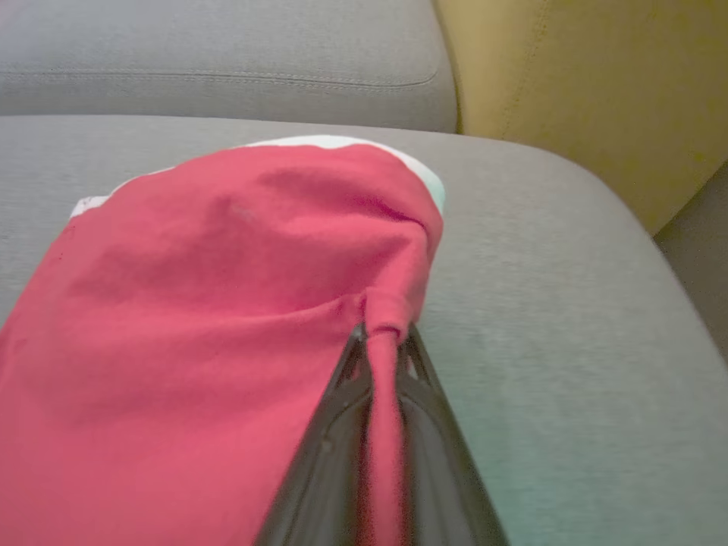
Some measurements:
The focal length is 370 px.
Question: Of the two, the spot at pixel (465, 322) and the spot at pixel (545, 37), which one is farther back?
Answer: the spot at pixel (545, 37)

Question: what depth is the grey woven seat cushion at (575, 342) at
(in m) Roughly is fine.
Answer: around 0.18 metres

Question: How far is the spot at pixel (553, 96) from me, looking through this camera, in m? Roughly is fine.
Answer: around 0.38 metres

